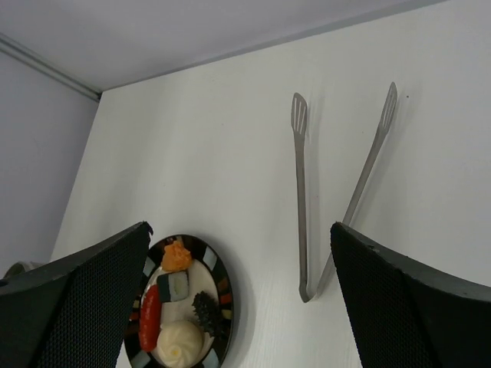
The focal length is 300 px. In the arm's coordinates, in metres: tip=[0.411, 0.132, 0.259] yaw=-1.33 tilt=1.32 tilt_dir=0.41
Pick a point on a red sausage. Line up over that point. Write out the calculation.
Red sausage: at (150, 307)
Going straight down, the gripper lands at: (356, 273)
Error right in the picture ≈ -0.305 m
Error up in the picture ≈ -0.034 m
Picture right, in the arm's axes = (cos(yaw), sin(yaw)) = (cos(-1.33), sin(-1.33)) = (0.238, -0.971)
Picture up, in the arm's axes = (-sin(yaw), cos(yaw)) = (0.971, 0.238)
Move = error right × picture right + error up × picture up = -0.305 × (0.238, -0.971) + (-0.034) × (0.971, 0.238) = (-0.106, 0.288) m
Target = tip + move = (0.411, 0.132) + (-0.106, 0.288) = (0.305, 0.420) m
Length of the move = √((-0.106)² + 0.288²) = 0.307 m
Lined up before moving (within 0.02 m)? 0.307 ≥ 0.02, so no
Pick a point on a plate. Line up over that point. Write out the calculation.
Plate: at (207, 272)
Going straight down, the gripper lands at: (356, 273)
Error right in the picture ≈ -0.207 m
Error up in the picture ≈ 0.013 m
Picture right, in the arm's axes = (cos(yaw), sin(yaw)) = (cos(-1.33), sin(-1.33)) = (0.238, -0.971)
Picture up, in the arm's axes = (-sin(yaw), cos(yaw)) = (0.971, 0.238)
Move = error right × picture right + error up × picture up = -0.207 × (0.238, -0.971) + 0.013 × (0.971, 0.238) = (-0.037, 0.204) m
Target = tip + move = (0.411, 0.132) + (-0.037, 0.204) = (0.374, 0.336) m
Length of the move = √((-0.037)² + 0.204²) = 0.207 m
Lined up before moving (within 0.02 m)? 0.207 ≥ 0.02, so no
